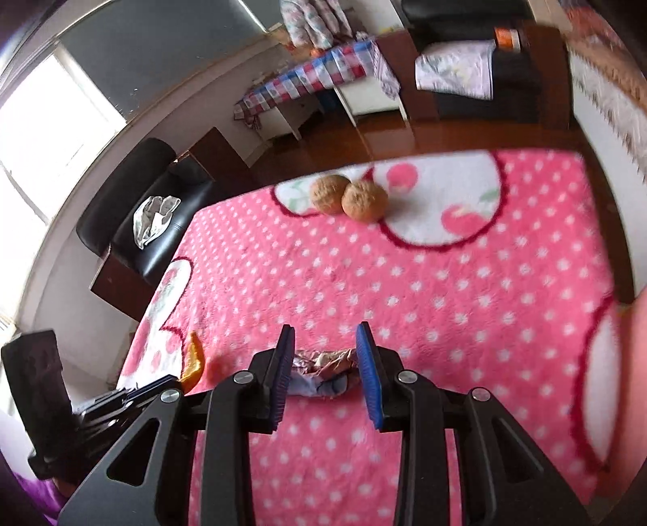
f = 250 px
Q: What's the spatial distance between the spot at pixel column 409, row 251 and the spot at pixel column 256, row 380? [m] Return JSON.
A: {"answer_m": 0.134}
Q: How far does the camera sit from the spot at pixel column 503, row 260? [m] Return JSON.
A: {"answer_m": 0.127}
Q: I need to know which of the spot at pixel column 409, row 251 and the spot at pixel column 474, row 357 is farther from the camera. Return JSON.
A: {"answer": "spot at pixel column 409, row 251"}
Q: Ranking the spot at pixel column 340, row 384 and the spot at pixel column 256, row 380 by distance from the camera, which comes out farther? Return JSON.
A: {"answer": "spot at pixel column 340, row 384"}
